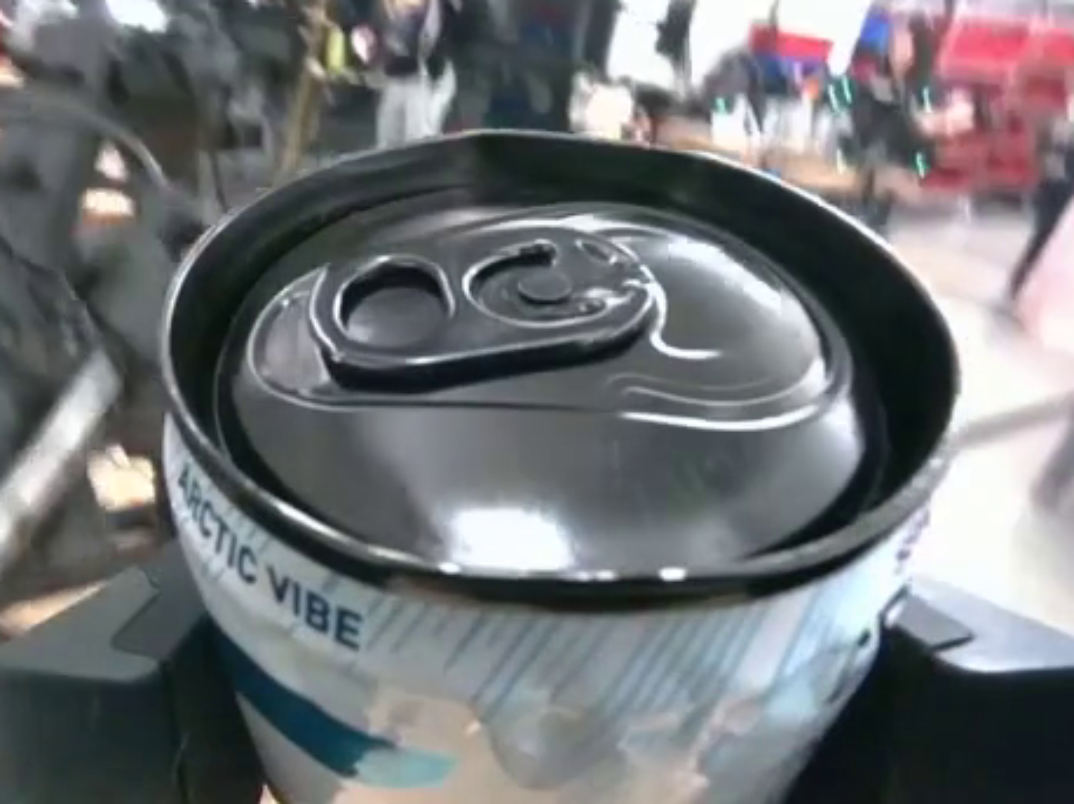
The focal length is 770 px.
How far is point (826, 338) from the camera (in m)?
0.073
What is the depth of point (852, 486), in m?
0.063
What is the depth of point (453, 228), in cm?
8.1
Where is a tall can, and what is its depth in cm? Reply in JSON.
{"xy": [561, 369], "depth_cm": 6.7}
